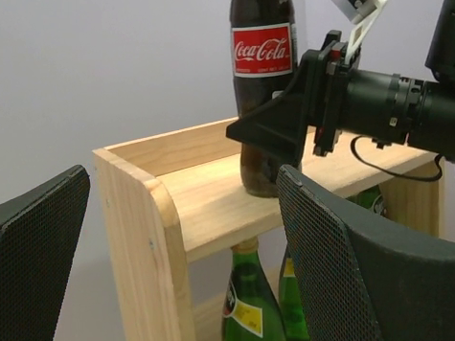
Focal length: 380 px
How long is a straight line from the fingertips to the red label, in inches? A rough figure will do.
Looks like 8 in.
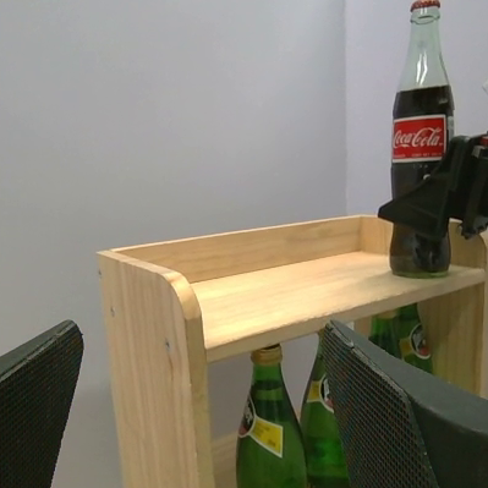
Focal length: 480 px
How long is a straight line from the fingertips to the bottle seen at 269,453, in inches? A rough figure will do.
Looks like 12 in.
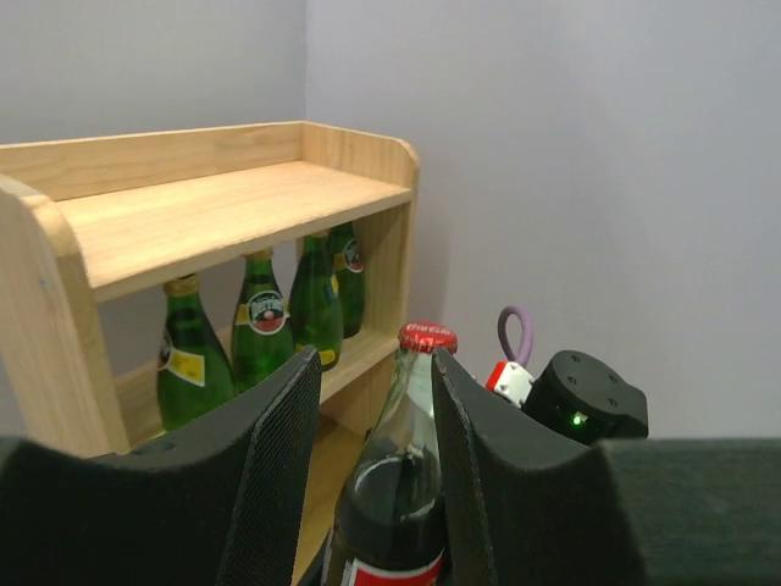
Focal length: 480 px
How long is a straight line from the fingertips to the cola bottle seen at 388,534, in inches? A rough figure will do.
Looks like 5 in.
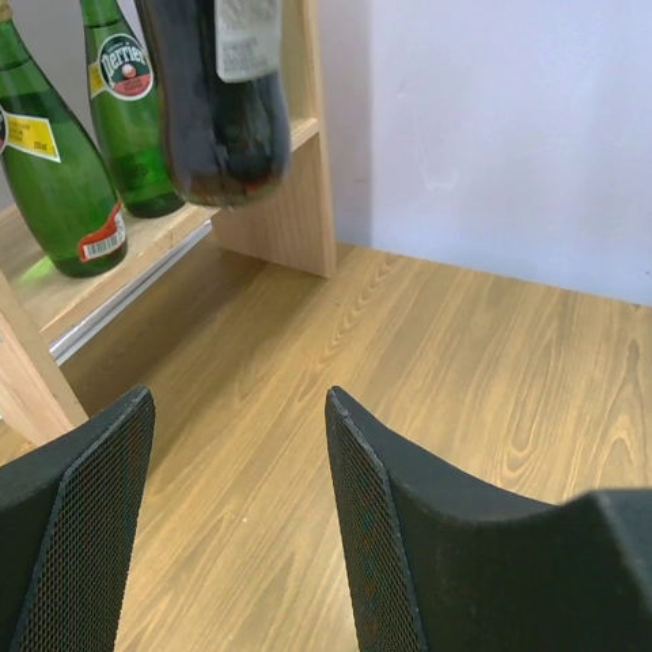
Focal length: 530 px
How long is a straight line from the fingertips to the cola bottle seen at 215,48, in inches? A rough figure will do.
Looks like 6 in.
